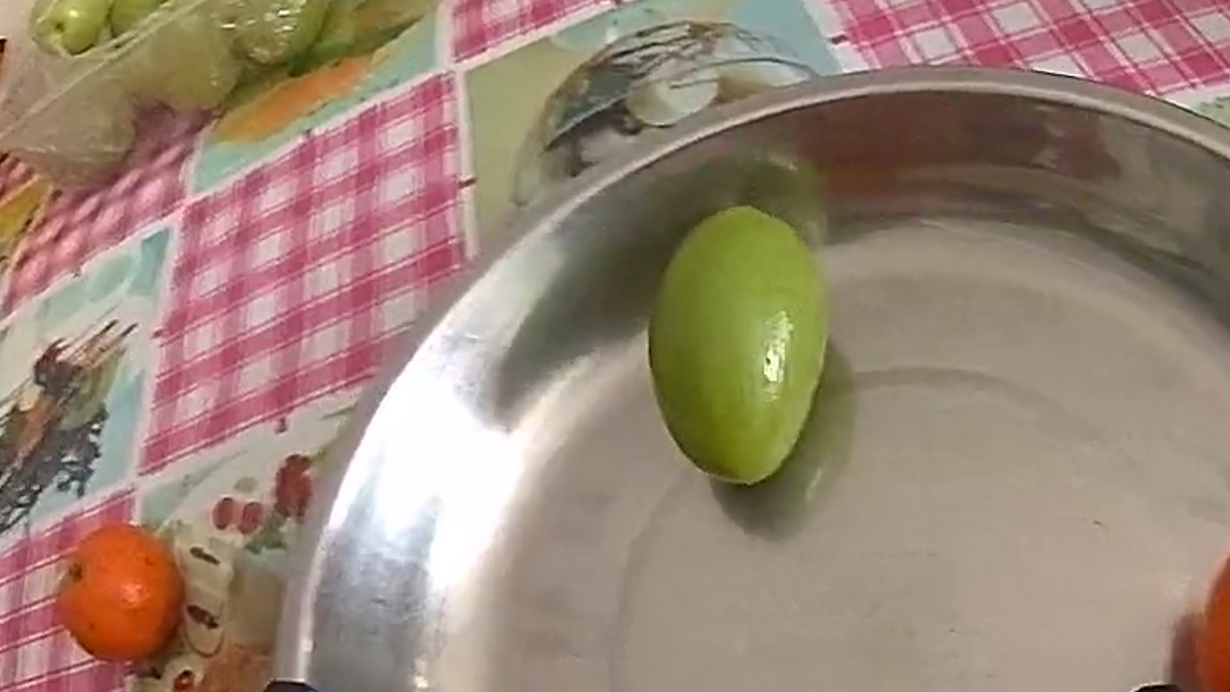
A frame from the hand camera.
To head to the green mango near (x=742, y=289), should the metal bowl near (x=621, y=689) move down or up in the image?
Up.
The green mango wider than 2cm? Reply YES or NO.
YES.
